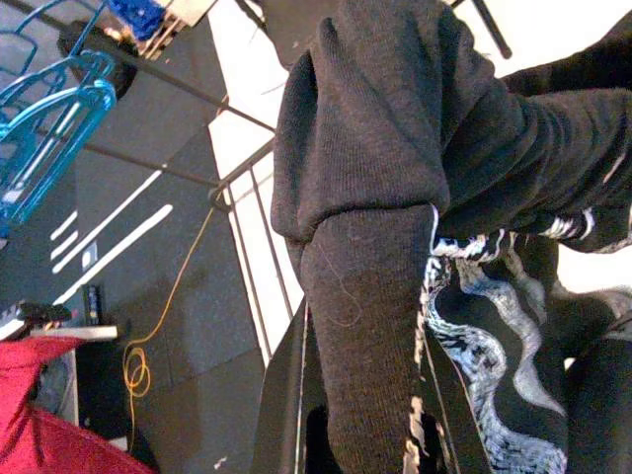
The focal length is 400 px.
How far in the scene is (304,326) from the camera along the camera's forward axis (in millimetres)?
73

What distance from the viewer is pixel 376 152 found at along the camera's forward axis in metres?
0.077

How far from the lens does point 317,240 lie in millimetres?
74

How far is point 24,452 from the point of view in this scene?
1.167m

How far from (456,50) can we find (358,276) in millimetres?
74

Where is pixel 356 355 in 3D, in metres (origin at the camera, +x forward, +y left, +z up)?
(0.064, -0.006, -0.019)

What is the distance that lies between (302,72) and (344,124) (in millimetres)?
30

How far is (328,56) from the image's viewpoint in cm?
9.5

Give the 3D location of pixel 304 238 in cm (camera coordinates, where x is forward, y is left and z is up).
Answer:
(8.0, 0.3, -0.1)

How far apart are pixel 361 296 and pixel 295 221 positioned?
0.089 feet

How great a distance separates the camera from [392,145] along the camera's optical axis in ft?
0.253

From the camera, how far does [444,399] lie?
64mm

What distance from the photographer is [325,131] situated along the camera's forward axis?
0.087m

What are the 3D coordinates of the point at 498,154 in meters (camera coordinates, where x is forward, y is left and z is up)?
(0.117, -0.052, 0.024)

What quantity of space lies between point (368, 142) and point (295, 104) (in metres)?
0.030

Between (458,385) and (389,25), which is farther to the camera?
(389,25)

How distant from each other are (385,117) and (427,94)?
0.054 ft

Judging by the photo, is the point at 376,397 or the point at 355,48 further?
the point at 355,48

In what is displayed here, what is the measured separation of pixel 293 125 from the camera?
0.097 meters

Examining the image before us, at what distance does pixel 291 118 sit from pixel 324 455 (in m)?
0.073
